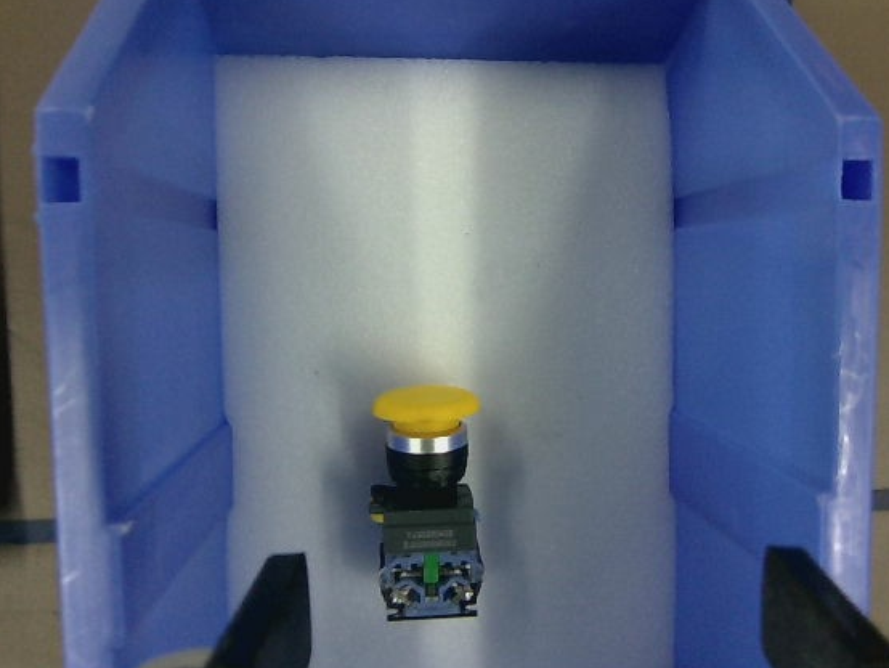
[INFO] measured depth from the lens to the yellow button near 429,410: 25.3 cm
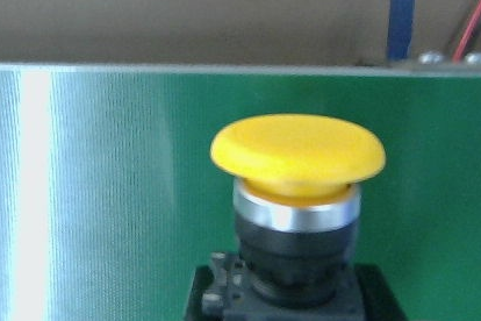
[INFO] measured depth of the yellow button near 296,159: 12.8 cm
